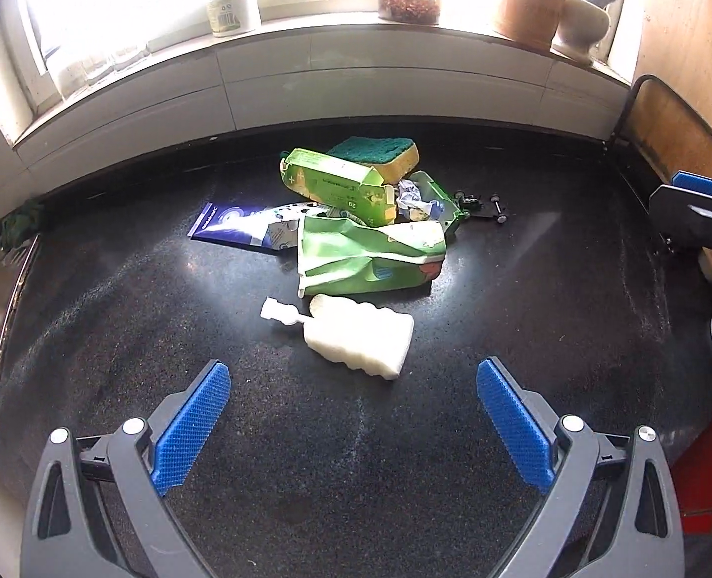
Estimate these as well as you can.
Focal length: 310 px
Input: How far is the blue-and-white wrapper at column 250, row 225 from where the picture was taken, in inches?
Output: The depth is 12.0 in.
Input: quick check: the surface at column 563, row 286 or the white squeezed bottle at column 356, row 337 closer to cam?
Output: The white squeezed bottle at column 356, row 337, by the look of it.
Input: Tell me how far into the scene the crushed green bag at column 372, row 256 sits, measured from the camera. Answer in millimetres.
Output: Approximately 248 mm.
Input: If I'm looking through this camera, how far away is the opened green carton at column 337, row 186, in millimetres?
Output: It's about 277 mm away.
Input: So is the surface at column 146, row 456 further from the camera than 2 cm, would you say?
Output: Yep
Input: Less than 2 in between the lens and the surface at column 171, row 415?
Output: Nope
